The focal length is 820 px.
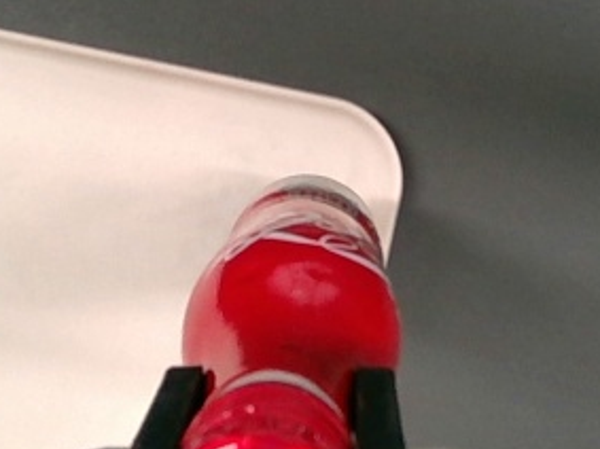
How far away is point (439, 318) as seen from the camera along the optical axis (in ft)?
1.166

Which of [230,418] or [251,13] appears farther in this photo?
[251,13]

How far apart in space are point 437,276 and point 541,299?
4.6 centimetres

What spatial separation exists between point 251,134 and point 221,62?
0.033 m

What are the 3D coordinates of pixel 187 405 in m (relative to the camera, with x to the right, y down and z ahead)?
(-0.018, 0.030, 0.140)

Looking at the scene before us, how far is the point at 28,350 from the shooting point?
1.186 ft

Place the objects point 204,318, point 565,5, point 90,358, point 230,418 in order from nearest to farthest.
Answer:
point 230,418
point 204,318
point 565,5
point 90,358

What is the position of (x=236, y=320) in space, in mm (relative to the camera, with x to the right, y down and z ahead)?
(-12, 18, 156)

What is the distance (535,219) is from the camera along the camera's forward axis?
349 mm

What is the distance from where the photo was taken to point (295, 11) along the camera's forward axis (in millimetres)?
341

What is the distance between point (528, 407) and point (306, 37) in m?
0.186

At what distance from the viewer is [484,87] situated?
342mm

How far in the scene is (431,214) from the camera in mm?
350

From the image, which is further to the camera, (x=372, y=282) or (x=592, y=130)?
(x=592, y=130)

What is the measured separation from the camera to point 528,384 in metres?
0.358

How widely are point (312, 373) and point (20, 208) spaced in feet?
0.811

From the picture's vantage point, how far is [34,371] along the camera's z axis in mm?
363

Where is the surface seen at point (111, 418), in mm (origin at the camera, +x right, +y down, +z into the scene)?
(-81, 83, 364)

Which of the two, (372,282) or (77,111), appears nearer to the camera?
(372,282)

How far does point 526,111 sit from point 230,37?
130mm

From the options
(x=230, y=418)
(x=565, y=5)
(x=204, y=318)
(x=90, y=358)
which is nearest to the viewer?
(x=230, y=418)

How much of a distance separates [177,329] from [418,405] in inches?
4.28

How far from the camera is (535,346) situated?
35.6 cm
